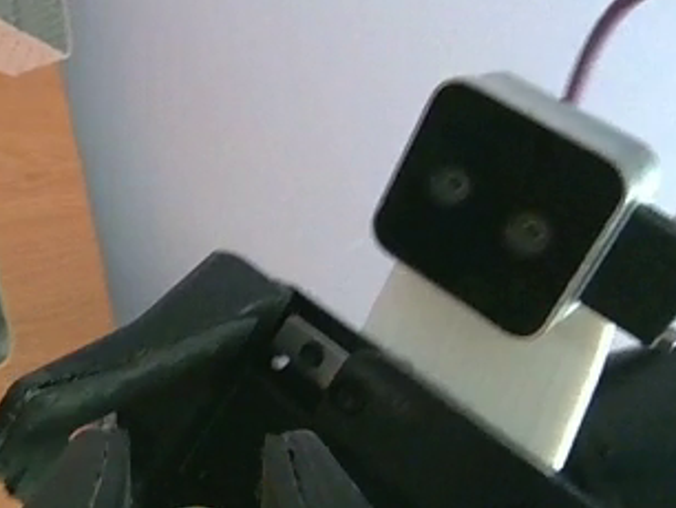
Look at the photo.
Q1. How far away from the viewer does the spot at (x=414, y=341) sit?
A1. 7.8 inches.

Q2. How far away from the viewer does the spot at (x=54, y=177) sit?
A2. 26.6 inches.

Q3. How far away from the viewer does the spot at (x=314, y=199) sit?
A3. 30.4 inches.

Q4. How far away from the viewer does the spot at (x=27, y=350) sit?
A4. 23.1 inches.

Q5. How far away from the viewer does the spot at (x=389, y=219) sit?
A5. 7.3 inches.

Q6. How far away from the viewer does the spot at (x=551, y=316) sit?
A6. 7.0 inches.

